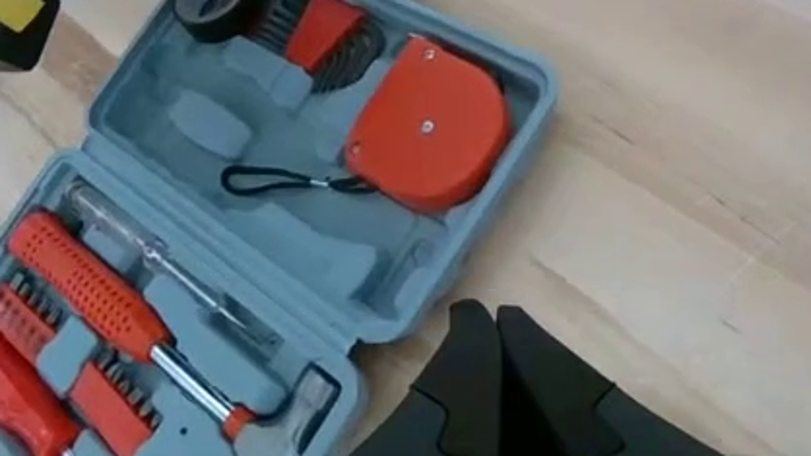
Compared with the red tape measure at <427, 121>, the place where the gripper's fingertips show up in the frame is lower.
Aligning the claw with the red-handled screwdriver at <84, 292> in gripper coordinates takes 17 cm to the left and 7 cm down.
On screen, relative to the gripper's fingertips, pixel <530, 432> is lower.
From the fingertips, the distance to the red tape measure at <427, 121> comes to 15 cm.
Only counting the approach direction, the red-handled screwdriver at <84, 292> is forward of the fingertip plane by 15 cm.
